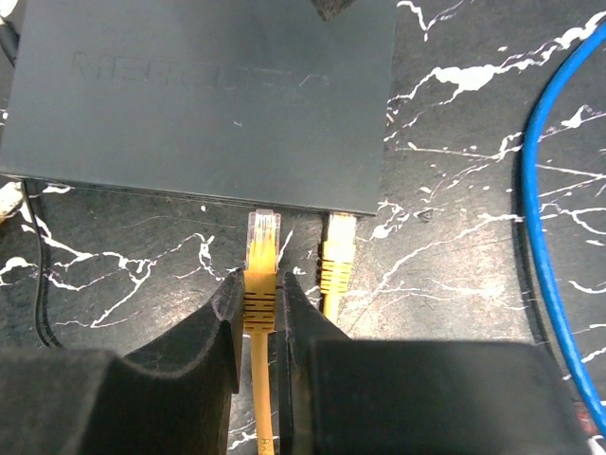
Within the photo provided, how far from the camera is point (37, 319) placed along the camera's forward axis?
179 millimetres

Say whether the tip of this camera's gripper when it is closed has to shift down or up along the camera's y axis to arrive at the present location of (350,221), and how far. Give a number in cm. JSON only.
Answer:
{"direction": "up", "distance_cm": 2.2}

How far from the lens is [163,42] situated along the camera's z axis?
0.555 feet

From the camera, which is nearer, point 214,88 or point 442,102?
point 214,88

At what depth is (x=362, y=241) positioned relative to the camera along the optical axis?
18.9cm

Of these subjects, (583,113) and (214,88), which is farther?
(583,113)

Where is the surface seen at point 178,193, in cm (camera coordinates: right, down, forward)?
(-5.1, -1.4, 16.5)

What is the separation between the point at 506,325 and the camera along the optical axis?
0.187 m

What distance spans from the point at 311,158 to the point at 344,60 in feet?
0.143

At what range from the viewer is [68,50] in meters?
0.168

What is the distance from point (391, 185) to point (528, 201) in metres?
0.060

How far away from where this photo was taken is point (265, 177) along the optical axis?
6.50 inches

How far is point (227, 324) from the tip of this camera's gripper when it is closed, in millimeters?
55

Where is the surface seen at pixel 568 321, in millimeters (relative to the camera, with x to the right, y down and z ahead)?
(118, 42, 187)

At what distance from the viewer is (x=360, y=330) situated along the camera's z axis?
0.185 meters

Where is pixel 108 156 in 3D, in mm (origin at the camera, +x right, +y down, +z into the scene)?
(-80, -29, 164)

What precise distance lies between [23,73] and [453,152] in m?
0.192

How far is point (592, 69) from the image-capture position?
19.9 cm

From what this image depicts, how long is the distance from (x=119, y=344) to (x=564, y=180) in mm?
217

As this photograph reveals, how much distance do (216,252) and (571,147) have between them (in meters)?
0.171

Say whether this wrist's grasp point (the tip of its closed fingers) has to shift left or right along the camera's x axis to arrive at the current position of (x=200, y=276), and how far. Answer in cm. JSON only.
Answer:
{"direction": "left", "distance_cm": 3.1}

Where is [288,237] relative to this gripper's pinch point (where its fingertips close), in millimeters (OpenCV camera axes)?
(9, -15, 39)

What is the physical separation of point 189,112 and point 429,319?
13.7 centimetres

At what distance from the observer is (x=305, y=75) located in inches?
6.66
